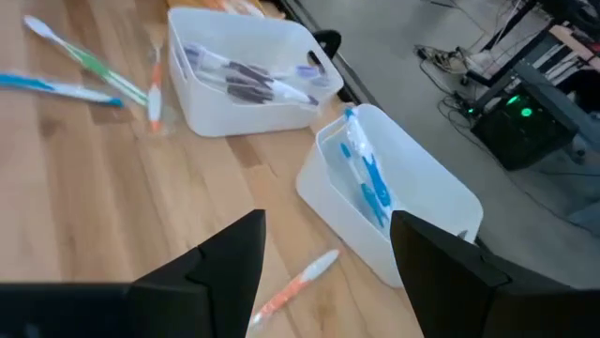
Is the angled white bin at (412, 203) positioned less than 20cm from the arm's fingertips?
Answer: No.
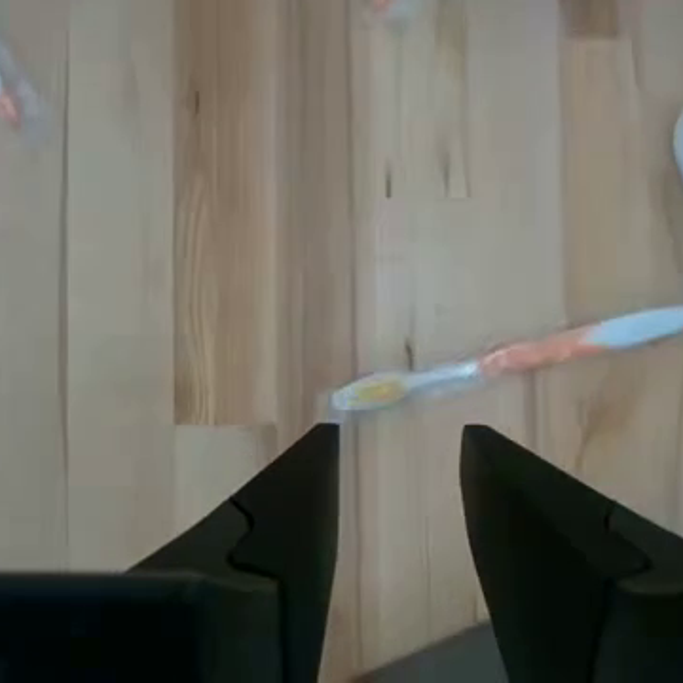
Is the orange-and-white toothbrush at (515, 357) positioned less than 37cm from the arm's fingertips?
Answer: Yes.
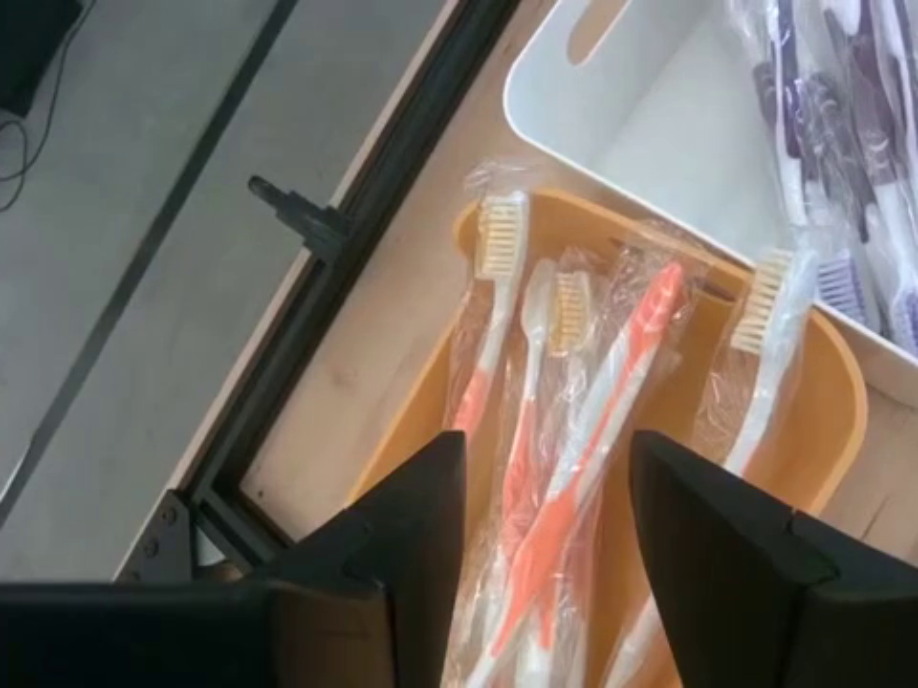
Is the orange bin at (834, 390) positioned less than 5cm from the arm's fingertips?
Answer: No.
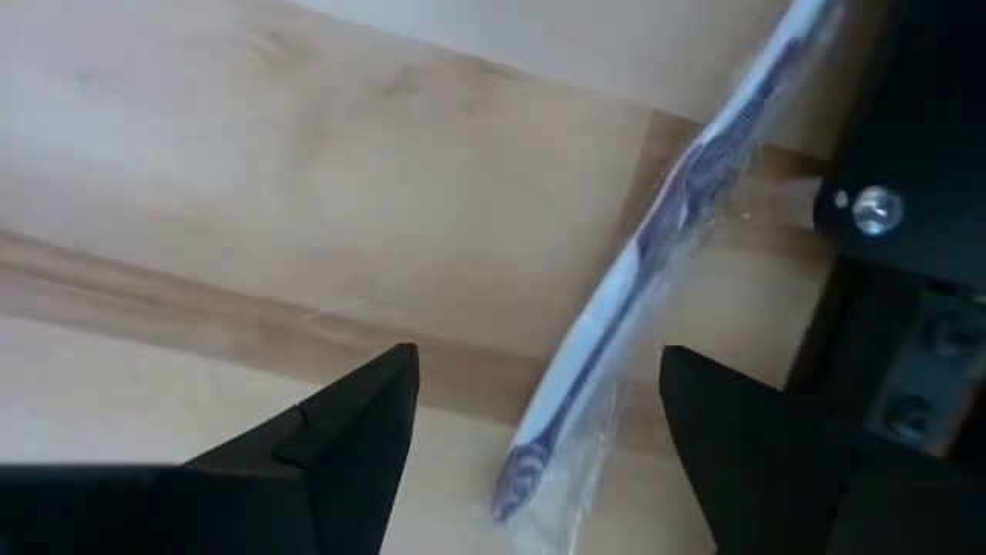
Is the black rail at (909, 339) positioned less than 5.6cm from the arm's fingertips?
Answer: No.
